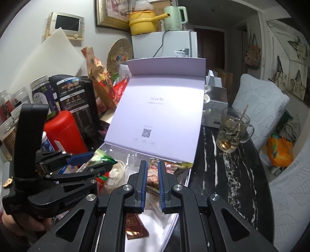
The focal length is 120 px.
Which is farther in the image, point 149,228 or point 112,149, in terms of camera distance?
point 112,149

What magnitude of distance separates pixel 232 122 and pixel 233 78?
3219mm

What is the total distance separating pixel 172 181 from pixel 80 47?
69.8cm

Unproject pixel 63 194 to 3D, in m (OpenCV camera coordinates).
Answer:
(-0.082, 0.058, 0.076)

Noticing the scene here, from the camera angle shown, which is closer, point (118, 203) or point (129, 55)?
point (118, 203)

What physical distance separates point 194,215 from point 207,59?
150.62 inches

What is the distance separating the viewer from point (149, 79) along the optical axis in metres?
0.315

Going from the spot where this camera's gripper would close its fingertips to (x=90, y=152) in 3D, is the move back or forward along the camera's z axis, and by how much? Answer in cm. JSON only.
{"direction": "forward", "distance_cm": 6.3}

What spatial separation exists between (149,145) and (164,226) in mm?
170

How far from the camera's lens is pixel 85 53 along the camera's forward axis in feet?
0.980

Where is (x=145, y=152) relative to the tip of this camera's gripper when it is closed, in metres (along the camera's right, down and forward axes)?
(-0.017, 0.005, 0.119)

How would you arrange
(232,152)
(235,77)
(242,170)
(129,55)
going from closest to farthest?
(242,170), (232,152), (129,55), (235,77)

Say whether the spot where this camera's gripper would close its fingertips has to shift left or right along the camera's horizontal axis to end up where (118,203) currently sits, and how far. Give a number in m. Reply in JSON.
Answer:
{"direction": "left", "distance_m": 0.022}

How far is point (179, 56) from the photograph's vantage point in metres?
0.445

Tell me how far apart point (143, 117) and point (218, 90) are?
0.255 meters

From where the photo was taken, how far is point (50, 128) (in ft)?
0.682

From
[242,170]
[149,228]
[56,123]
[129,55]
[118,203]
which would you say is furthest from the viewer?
[129,55]

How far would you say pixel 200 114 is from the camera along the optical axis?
240mm

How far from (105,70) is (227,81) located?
0.932 metres

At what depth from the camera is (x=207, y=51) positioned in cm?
260.4

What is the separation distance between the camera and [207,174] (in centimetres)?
25.4

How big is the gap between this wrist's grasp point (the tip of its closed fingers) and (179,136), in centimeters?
12.6

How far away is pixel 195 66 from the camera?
24.9cm

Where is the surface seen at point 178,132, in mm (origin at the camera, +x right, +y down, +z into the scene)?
(54, -1, 242)

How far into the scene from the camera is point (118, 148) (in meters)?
0.271

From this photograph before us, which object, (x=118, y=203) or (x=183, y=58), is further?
(x=183, y=58)

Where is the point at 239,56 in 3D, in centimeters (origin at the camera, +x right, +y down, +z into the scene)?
(208.1, -182.0, 186.4)
